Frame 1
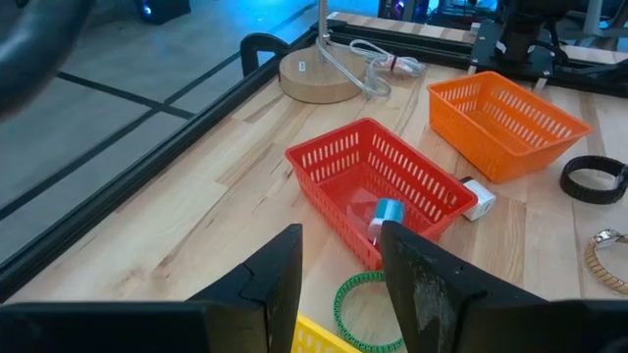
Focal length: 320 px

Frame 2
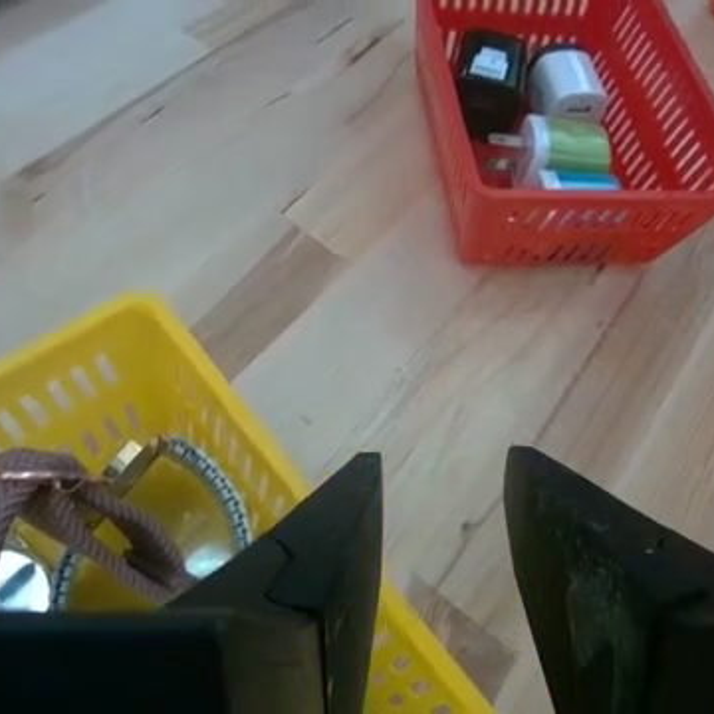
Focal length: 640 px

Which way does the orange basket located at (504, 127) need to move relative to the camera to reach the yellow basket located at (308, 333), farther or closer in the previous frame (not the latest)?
Closer
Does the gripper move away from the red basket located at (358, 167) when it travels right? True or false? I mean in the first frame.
False
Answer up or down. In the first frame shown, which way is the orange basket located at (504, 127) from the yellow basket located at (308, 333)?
Up
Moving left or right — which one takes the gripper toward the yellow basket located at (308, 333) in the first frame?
Left
